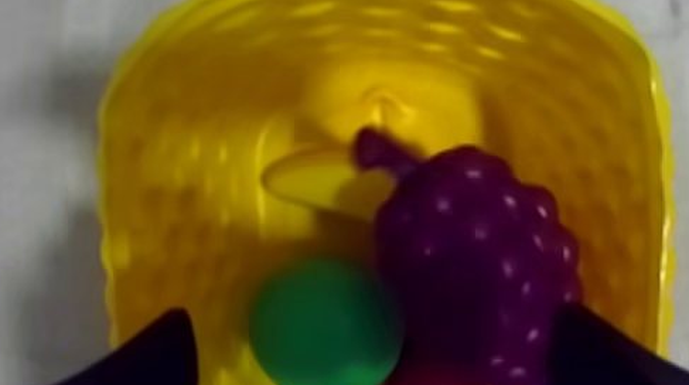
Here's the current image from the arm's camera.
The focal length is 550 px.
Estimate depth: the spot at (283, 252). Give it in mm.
The camera is 266 mm from the spot at (283, 252).
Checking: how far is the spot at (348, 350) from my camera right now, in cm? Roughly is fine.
Close to 21 cm.
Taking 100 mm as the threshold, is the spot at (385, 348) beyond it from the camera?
yes
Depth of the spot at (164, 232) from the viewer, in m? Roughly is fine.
Close to 0.20 m.
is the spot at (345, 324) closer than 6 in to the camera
no
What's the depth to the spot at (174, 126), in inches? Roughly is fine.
I'd estimate 8 in.
